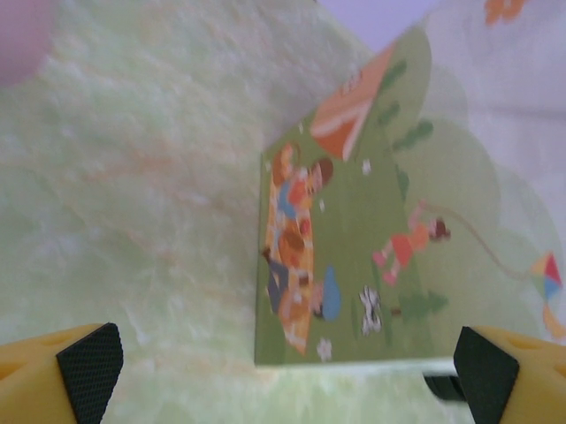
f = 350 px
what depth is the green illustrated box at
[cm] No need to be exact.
19 cm.
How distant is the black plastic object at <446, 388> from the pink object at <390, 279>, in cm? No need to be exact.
27 cm.
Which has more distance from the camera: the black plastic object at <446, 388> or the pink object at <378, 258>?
The black plastic object.
